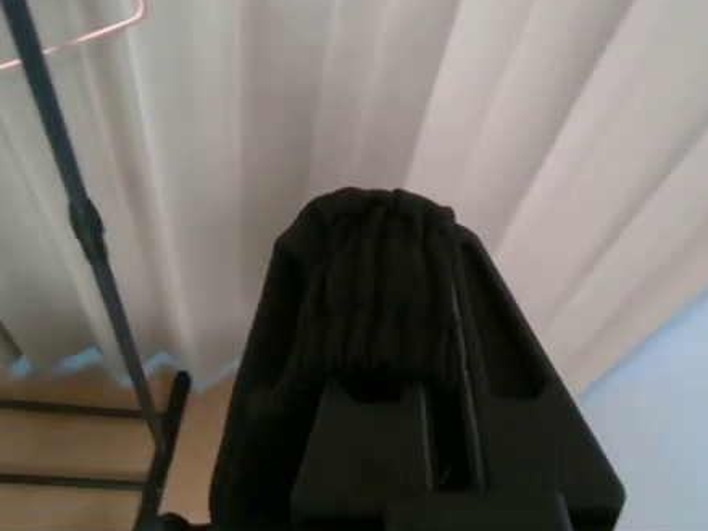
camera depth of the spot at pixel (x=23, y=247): 104.5 cm
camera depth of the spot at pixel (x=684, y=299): 98.0 cm
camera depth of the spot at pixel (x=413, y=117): 72.1 cm
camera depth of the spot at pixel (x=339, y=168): 83.3 cm
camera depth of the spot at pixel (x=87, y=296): 109.9 cm
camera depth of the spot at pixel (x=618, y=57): 60.7 cm
